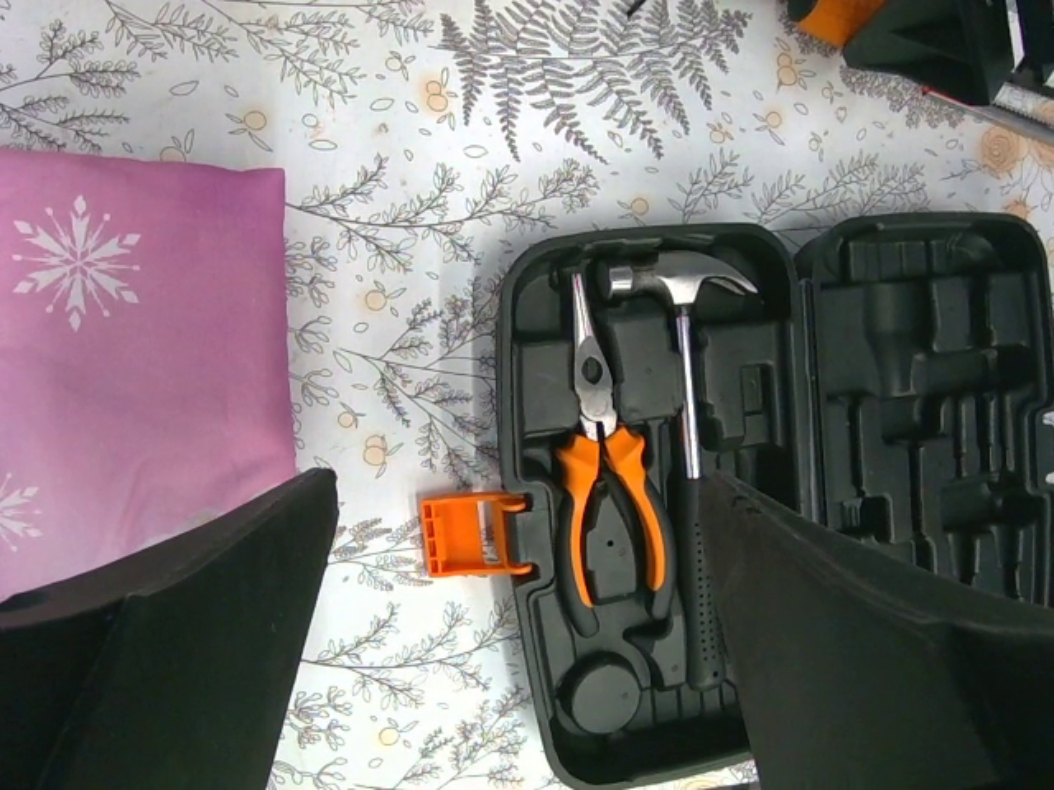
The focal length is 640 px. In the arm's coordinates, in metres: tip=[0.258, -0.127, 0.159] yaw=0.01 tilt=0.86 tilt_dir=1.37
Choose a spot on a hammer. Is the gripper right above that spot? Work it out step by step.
Hammer: at (676, 278)
Going straight down, the gripper lands at: (441, 431)
Gap right in the picture ≈ 0.103 m
Gap up in the picture ≈ 0.070 m
Picture right, in the arm's axes = (cos(yaw), sin(yaw)) = (cos(0.01), sin(0.01)) = (1.000, 0.010)
Picture up, in the arm's axes = (-sin(yaw), cos(yaw)) = (-0.010, 1.000)
Move = gap right * picture right + gap up * picture up = 0.103 * (1.000, 0.010) + 0.070 * (-0.010, 1.000) = (0.102, 0.071) m
New position = tip + move = (0.258, -0.127) + (0.102, 0.071) = (0.360, -0.056) m
Distance to move = sqrt(0.102^2 + 0.071^2) = 0.124 m
Lined up (within 0.02 m)? 0.124 >= 0.02, so no
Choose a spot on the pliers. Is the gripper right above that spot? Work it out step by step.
Pliers: at (623, 448)
Going straight down, the gripper lands at: (441, 431)
Gap right in the picture ≈ 0.078 m
Gap up in the picture ≈ -0.007 m
Picture right, in the arm's axes = (cos(yaw), sin(yaw)) = (cos(0.01), sin(0.01)) = (1.000, 0.010)
Picture up, in the arm's axes = (-sin(yaw), cos(yaw)) = (-0.010, 1.000)
Move = gap right * picture right + gap up * picture up = 0.078 * (1.000, 0.010) + (-0.007) * (-0.010, 1.000) = (0.078, -0.006) m
New position = tip + move = (0.258, -0.127) + (0.078, -0.006) = (0.336, -0.133) m
Distance to move = sqrt(0.078^2 + (-0.006)^2) = 0.078 m
Lined up (within 0.02 m)? 0.078 >= 0.02, so no
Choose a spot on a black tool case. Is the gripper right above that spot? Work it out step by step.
Black tool case: at (873, 390)
Going straight down, the gripper lands at: (441, 431)
Gap right in the picture ≈ 0.220 m
Gap up in the picture ≈ 0.019 m
Picture right, in the arm's axes = (cos(yaw), sin(yaw)) = (cos(0.01), sin(0.01)) = (1.000, 0.010)
Picture up, in the arm's axes = (-sin(yaw), cos(yaw)) = (-0.010, 1.000)
Move = gap right * picture right + gap up * picture up = 0.220 * (1.000, 0.010) + 0.019 * (-0.010, 1.000) = (0.220, 0.021) m
New position = tip + move = (0.258, -0.127) + (0.220, 0.021) = (0.478, -0.106) m
Distance to move = sqrt(0.220^2 + 0.021^2) = 0.221 m
Lined up (within 0.02 m)? 0.221 >= 0.02, so no
